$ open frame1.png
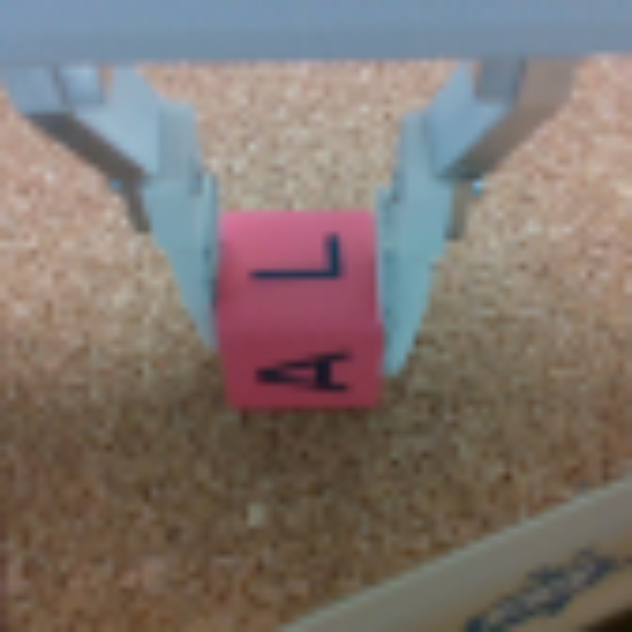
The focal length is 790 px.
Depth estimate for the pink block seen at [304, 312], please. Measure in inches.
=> Around 6.6 inches.
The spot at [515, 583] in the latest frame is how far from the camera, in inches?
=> Around 8.9 inches.
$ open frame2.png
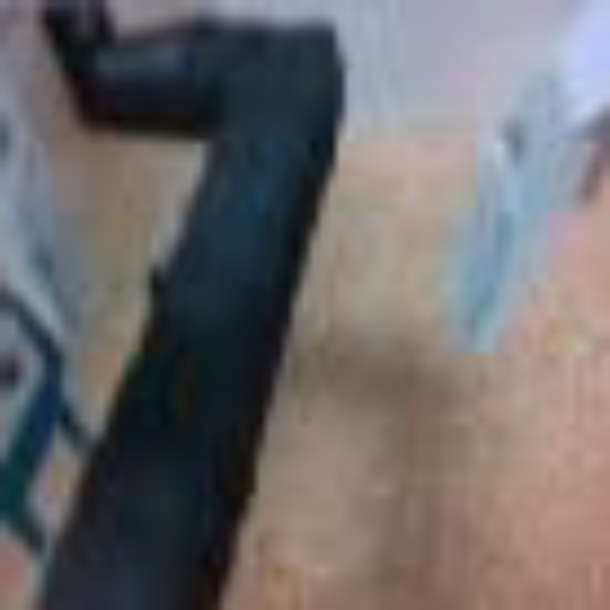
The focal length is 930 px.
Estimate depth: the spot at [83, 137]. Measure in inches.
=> Around 10.5 inches.
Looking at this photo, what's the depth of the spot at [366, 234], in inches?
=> Around 16.1 inches.
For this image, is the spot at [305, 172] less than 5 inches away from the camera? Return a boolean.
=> False
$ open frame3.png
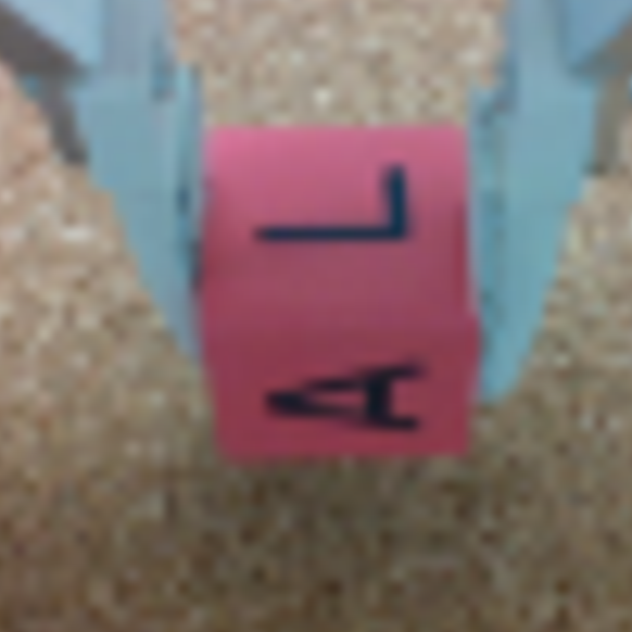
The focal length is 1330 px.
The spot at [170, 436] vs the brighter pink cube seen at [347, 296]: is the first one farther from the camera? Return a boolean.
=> True
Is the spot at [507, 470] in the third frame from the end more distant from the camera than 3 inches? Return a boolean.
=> True
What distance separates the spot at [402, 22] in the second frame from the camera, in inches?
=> Around 16.5 inches.
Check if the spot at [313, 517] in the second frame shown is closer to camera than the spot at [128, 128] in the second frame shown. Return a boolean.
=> False
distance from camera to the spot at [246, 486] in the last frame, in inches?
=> Around 8.2 inches.
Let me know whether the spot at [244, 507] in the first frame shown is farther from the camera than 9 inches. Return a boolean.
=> False
